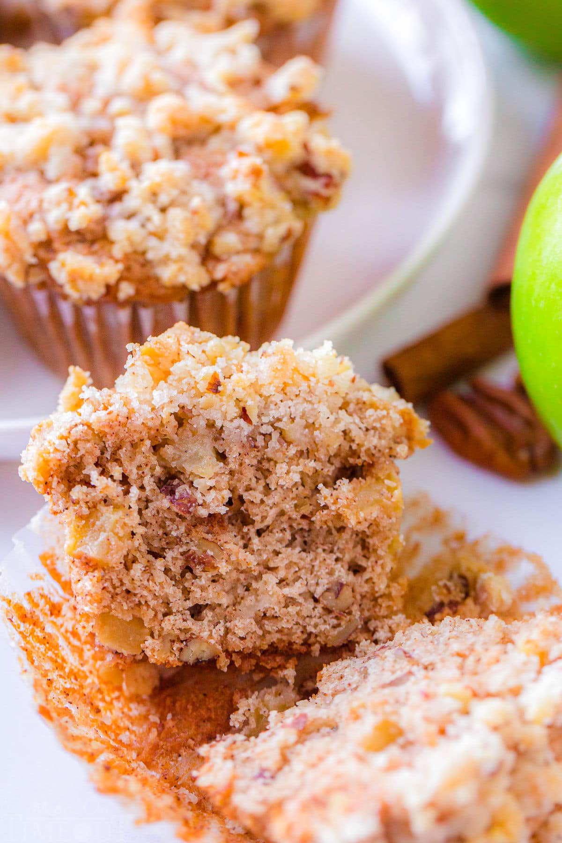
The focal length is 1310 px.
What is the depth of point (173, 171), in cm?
25.0
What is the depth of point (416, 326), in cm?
30.5
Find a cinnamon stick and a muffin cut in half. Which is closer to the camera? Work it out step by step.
Cinnamon stick: at (452, 351), depth ≈ 29.2 cm
Muffin cut in half: at (226, 499), depth ≈ 21.4 cm
Comparison: 21.4 < 29.2
Closer: muffin cut in half
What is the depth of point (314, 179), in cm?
26.2
